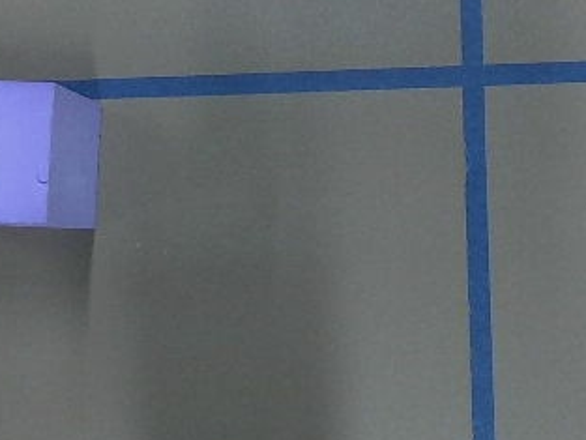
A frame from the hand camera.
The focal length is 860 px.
Estimate depth: pixel 467,272.
[a] 0.396 m [b] 0.619 m
-> [a] 0.396 m
What depth does the camera see pixel 435,231 at?
[a] 0.398 m [b] 0.776 m [c] 0.204 m
-> [a] 0.398 m
Please tell me the depth of pixel 448,34 as seen from the camera.
[a] 0.402 m [b] 0.212 m [c] 0.761 m [d] 0.112 m
-> [a] 0.402 m
Could you tell me how far apart pixel 133,308 and pixel 2,332 really are?
[a] 0.044 m [b] 0.065 m [c] 0.029 m
-> [b] 0.065 m
Say how far pixel 455,132 is from pixel 203,83.
[a] 0.122 m [b] 0.193 m
-> [a] 0.122 m
Say the depth of pixel 2,332.
[a] 1.148 m [b] 0.692 m [c] 0.252 m [d] 0.417 m
-> [d] 0.417 m
How far does pixel 133,308 lie from the point of view of this shot?
[a] 0.259 m [b] 0.653 m [c] 0.411 m
-> [c] 0.411 m
From the camera, how far is pixel 203,83?
[a] 0.413 m [b] 0.646 m
-> [a] 0.413 m
